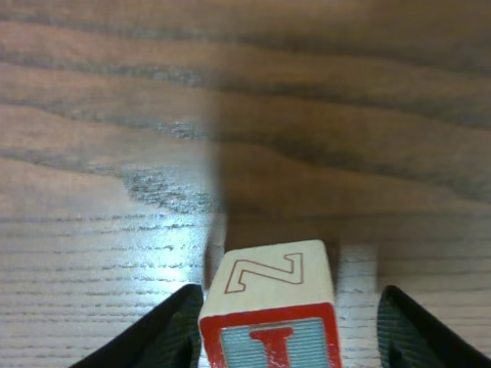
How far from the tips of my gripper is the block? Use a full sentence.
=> Measured at the fingertips, my distance to the block is 2.7 cm.
